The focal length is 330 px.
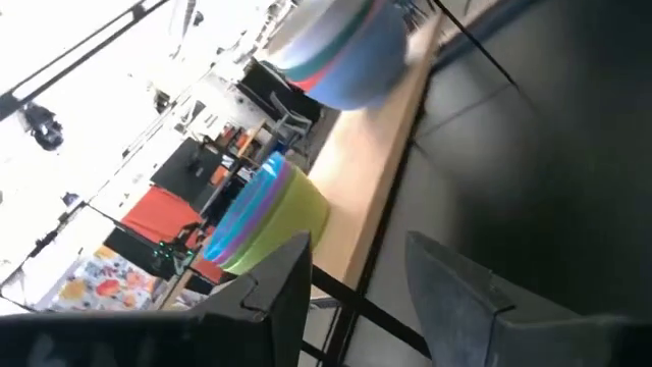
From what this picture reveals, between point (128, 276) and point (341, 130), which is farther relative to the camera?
point (128, 276)

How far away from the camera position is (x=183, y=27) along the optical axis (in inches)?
167.16

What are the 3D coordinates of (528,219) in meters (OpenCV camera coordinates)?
(0.182, 0.030, 0.299)

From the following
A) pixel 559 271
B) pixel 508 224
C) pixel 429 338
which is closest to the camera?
pixel 429 338

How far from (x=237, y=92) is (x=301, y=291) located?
5.00m

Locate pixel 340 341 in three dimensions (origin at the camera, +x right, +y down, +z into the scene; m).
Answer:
(0.015, 0.198, 0.422)

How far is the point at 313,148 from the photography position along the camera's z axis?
4843mm

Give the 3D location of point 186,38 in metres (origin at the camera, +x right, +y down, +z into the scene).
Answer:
(-1.862, -1.946, 4.295)

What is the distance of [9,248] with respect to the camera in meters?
3.04

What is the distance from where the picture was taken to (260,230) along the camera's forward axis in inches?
10.43

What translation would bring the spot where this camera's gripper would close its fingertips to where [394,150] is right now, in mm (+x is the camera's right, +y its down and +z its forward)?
(46, -50, 171)

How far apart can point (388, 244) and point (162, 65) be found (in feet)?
15.05

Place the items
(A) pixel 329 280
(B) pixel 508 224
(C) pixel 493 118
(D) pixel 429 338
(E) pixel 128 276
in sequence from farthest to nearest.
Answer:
(E) pixel 128 276, (C) pixel 493 118, (B) pixel 508 224, (A) pixel 329 280, (D) pixel 429 338

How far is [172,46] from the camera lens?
4.19m

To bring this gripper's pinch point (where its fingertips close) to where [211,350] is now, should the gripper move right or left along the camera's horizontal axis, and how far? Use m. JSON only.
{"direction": "left", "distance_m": 0.023}

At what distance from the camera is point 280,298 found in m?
0.07

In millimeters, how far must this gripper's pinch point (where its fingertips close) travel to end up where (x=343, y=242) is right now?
134

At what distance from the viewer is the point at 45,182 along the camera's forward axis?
3319mm

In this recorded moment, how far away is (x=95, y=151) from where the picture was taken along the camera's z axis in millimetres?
3657

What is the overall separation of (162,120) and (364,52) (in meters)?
4.45

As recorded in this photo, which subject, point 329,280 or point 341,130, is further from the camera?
point 341,130

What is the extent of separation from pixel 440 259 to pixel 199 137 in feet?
10.78

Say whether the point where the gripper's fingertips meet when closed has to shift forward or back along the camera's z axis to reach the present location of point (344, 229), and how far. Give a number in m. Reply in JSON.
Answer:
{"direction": "forward", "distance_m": 0.143}

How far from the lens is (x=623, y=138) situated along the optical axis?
0.881ft

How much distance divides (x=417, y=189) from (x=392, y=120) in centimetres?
19.9

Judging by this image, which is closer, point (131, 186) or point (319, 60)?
point (319, 60)

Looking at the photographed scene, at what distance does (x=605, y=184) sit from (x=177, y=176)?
305.4cm
